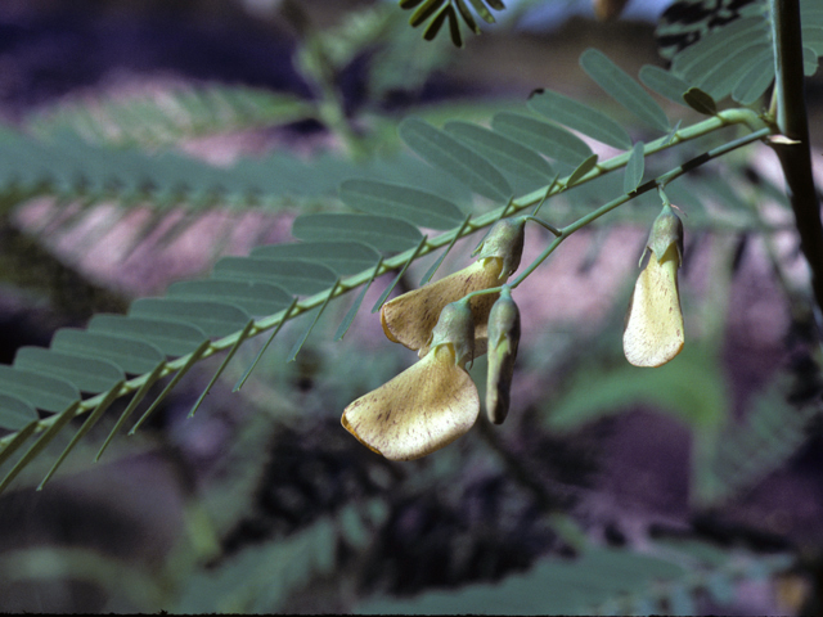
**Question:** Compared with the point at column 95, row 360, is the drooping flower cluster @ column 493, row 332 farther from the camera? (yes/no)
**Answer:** no

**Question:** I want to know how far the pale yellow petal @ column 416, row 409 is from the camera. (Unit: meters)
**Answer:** Estimated at 0.088 meters.

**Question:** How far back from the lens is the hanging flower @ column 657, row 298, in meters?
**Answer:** I'd say 0.094 meters.

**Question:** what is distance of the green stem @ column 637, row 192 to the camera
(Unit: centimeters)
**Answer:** I'd estimate 9.5 centimeters.

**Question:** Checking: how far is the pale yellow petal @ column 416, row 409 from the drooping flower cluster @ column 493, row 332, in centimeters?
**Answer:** 1.2 centimeters or so.

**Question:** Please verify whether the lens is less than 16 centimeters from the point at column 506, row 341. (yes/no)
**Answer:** yes

